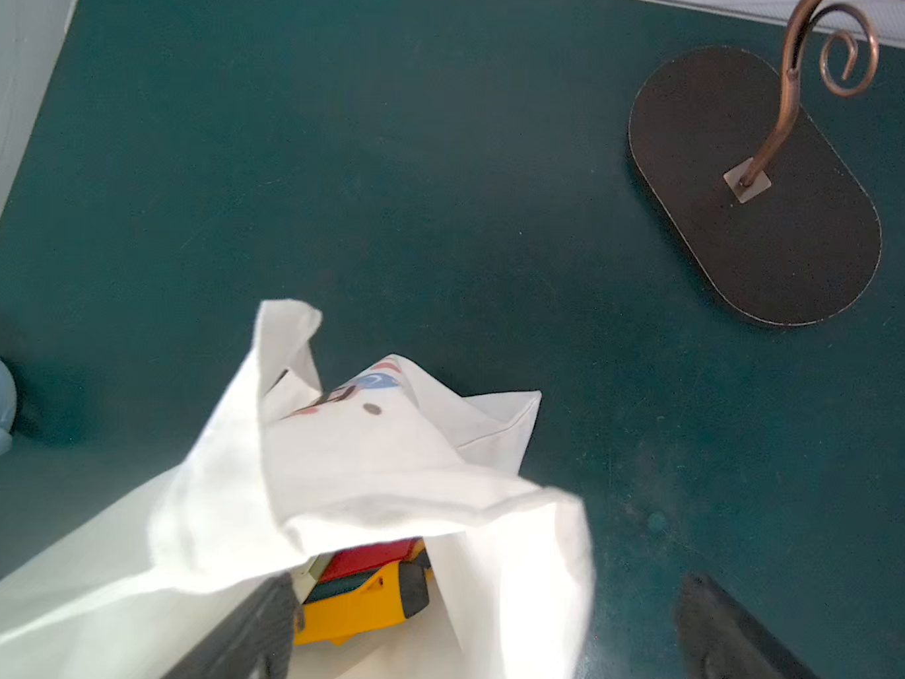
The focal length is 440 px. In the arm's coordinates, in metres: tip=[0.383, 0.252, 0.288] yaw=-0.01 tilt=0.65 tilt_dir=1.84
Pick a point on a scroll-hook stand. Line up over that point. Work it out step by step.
Scroll-hook stand: pixel (758, 224)
Spot straight below the gripper: (543, 477)
Error right in the picture ≈ 0.162 m
Error up in the picture ≈ 0.179 m
Picture right, in the arm's axes = (cos(yaw), sin(yaw)) = (cos(-0.01), sin(-0.01)) = (1.000, -0.010)
Picture up, in the arm's axes = (-sin(yaw), cos(yaw)) = (0.010, 1.000)
Move = error right × picture right + error up × picture up = 0.162 × (1.000, -0.010) + 0.179 × (0.010, 1.000) = (0.164, 0.177) m
Target = tip + move = (0.383, 0.252) + (0.164, 0.177) = (0.547, 0.429) m
Length of the move = √(0.164² + 0.177²) = 0.241 m
Lined up to begin with (within 0.02 m)? 0.241 ≥ 0.02, so no
